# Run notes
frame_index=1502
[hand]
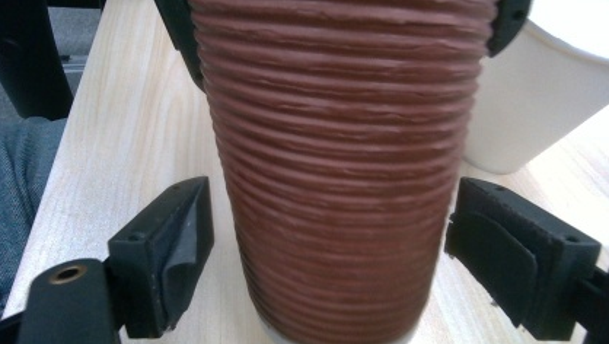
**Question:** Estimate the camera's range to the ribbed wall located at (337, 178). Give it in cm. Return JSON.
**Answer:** {"result_cm": 5.4}

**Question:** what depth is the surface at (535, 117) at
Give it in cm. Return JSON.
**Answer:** {"result_cm": 16.5}

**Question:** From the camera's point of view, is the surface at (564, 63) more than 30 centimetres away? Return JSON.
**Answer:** {"result": false}

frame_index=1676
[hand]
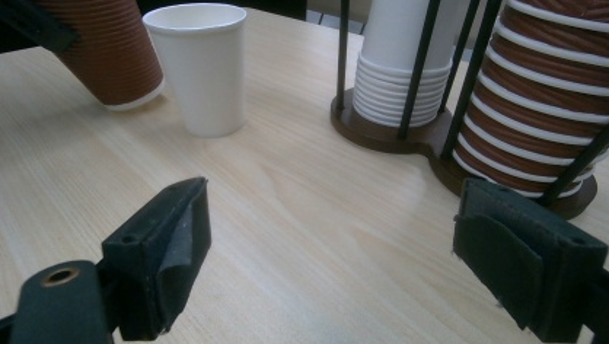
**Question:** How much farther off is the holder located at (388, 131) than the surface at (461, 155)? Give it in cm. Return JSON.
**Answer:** {"result_cm": 4.1}

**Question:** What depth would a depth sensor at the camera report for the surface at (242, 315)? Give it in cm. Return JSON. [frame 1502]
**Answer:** {"result_cm": 13.9}

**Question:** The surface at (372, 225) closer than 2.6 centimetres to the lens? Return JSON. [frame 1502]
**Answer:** {"result": false}

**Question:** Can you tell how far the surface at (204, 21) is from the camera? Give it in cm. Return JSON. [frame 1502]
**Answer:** {"result_cm": 5.4}

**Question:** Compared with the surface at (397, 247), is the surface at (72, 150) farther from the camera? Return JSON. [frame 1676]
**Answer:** {"result": true}

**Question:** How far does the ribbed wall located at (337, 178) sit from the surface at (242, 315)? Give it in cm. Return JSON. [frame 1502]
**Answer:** {"result_cm": 11.0}

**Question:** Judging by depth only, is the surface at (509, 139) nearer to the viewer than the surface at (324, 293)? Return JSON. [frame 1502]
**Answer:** {"result": false}

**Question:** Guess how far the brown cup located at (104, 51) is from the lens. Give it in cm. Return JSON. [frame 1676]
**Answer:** {"result_cm": 24.9}

